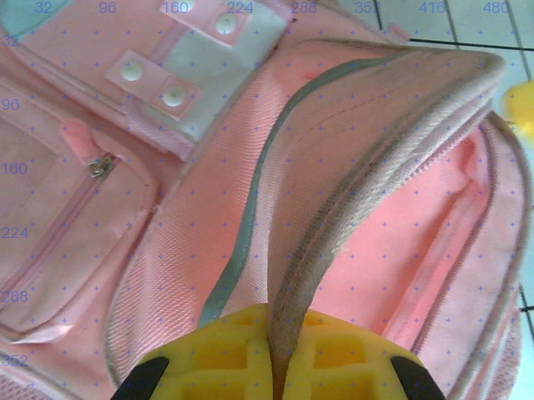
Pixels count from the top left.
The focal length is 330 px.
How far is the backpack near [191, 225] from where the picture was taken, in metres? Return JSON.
{"result_m": 0.189}

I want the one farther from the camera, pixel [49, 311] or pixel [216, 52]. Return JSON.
{"result": "pixel [216, 52]"}

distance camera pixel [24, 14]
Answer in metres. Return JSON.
{"result_m": 0.214}

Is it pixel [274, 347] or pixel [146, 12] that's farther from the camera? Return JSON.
{"result": "pixel [146, 12]"}

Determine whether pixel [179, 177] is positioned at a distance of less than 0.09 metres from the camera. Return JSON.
{"result": false}

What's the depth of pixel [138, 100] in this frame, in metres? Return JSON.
{"result_m": 0.201}

